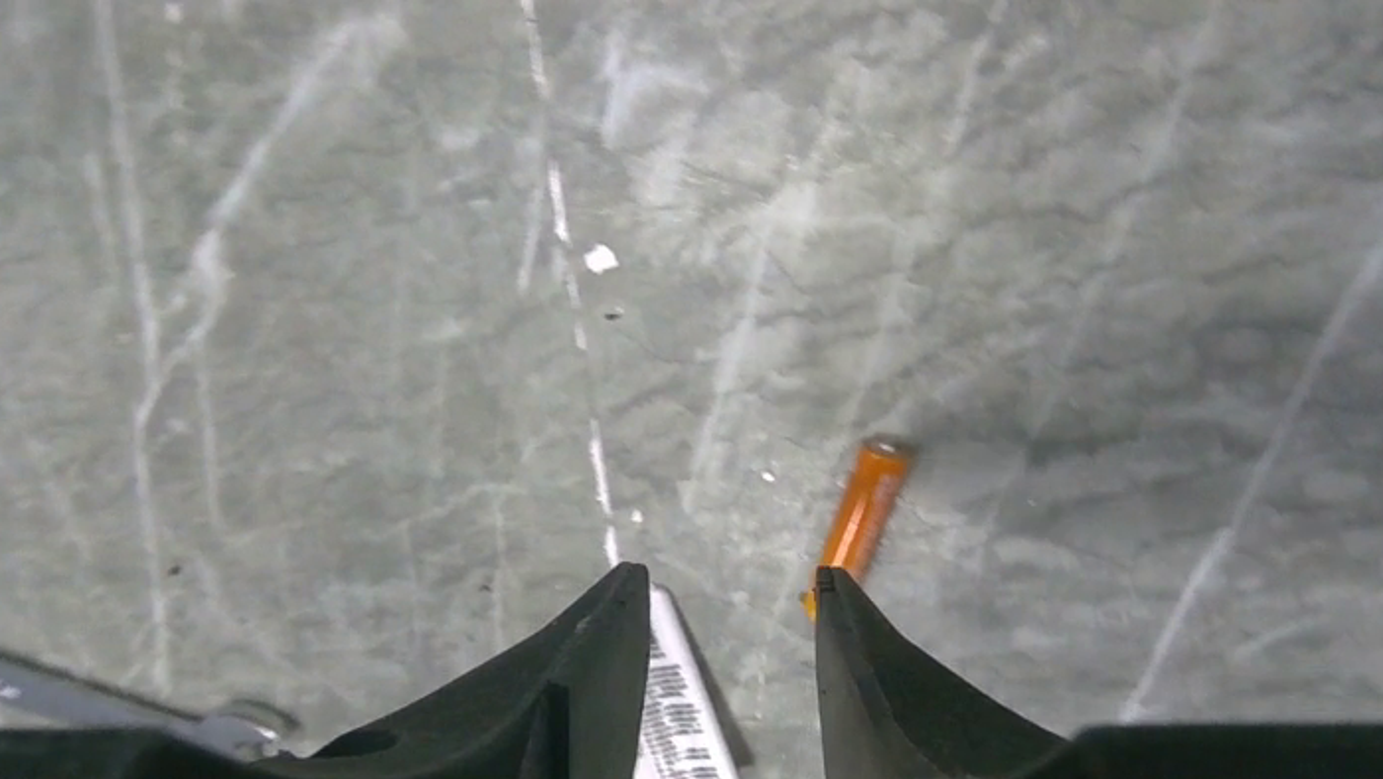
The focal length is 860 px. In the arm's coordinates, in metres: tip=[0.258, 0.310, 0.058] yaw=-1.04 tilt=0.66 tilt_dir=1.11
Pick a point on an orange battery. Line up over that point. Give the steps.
Orange battery: at (888, 455)
Spot straight below the gripper: (818, 491)
Gap right in the image ≈ 0.017 m
Gap up in the image ≈ 0.012 m
Image right, in the arm's axes = (cos(yaw), sin(yaw)) = (cos(-1.04), sin(-1.04)) = (0.506, -0.862)
Image up, in the arm's axes = (-sin(yaw), cos(yaw)) = (0.862, 0.506)
Move = gap right * image right + gap up * image up = 0.017 * (0.506, -0.862) + 0.012 * (0.862, 0.506) = (0.019, -0.009) m
Target = tip + move = (0.258, 0.310) + (0.019, -0.009) = (0.277, 0.301) m
Distance to move = sqrt(0.019^2 + (-0.009)^2) = 0.021 m
Lined up already (within 0.02 m)? 0.021 >= 0.02, so no
